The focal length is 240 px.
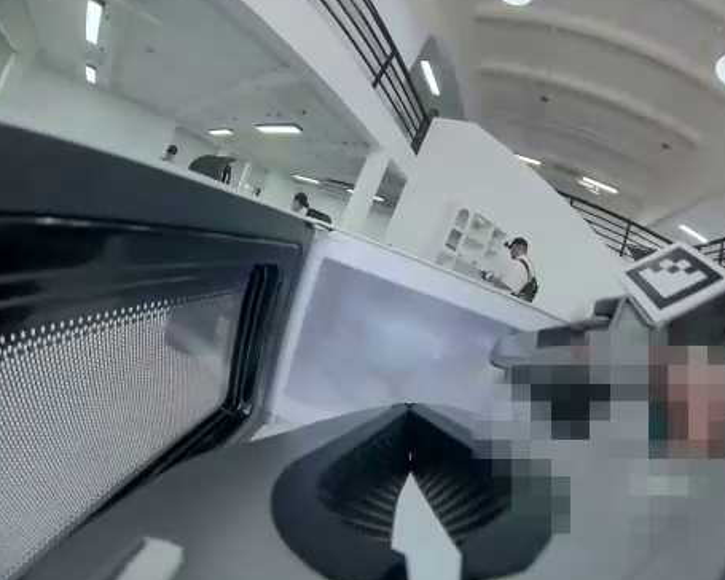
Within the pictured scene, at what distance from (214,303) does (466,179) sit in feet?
11.613

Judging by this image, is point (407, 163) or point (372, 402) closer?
point (372, 402)

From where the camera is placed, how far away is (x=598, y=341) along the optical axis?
0.346ft

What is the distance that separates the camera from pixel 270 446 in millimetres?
69

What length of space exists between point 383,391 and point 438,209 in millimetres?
3217

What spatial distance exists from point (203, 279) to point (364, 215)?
3.212m

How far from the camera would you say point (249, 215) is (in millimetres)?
130

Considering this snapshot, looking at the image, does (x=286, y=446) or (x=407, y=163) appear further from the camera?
(x=407, y=163)

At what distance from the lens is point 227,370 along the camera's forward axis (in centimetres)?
20.4

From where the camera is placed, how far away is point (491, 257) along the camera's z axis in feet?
9.082

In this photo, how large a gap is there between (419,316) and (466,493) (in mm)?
196

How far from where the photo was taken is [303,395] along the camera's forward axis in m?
0.281

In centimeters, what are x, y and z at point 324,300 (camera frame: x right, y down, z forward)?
(-4.0, 1.1, 25.3)

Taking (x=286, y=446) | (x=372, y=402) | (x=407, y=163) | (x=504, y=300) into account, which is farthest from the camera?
(x=407, y=163)

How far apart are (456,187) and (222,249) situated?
3.477m

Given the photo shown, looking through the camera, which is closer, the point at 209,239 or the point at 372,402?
the point at 209,239

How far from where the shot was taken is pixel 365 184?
3158 mm

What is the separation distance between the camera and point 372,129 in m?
2.675

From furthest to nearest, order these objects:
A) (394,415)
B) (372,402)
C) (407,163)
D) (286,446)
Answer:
(407,163) → (372,402) → (394,415) → (286,446)

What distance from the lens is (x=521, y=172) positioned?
104.72 inches

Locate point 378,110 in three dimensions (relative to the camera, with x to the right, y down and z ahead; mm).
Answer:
(114, -2210, 2582)

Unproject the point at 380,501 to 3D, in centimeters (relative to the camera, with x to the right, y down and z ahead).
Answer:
(0.3, 8.7, 8.0)

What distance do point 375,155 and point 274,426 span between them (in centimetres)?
348.3
